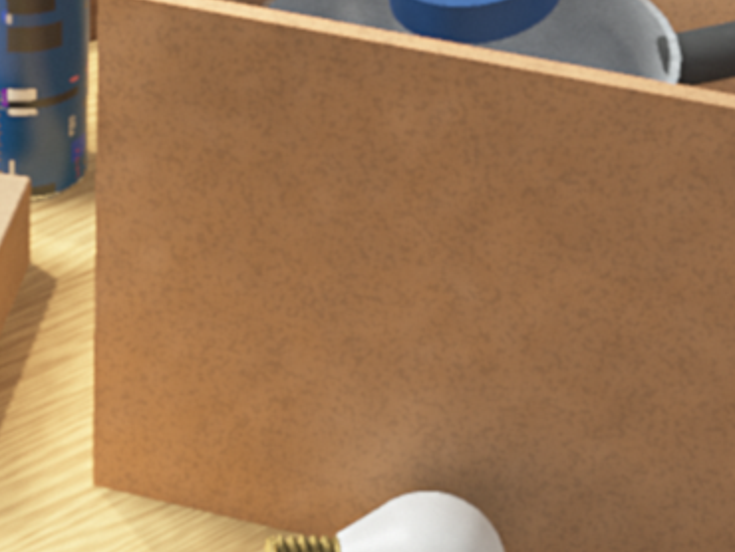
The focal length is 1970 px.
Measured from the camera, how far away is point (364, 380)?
28.39 inches

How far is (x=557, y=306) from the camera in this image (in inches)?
26.94

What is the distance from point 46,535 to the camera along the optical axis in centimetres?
75.6

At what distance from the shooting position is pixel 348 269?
69.6cm

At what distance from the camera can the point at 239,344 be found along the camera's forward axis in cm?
72.5

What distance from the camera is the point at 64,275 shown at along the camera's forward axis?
89.9 centimetres
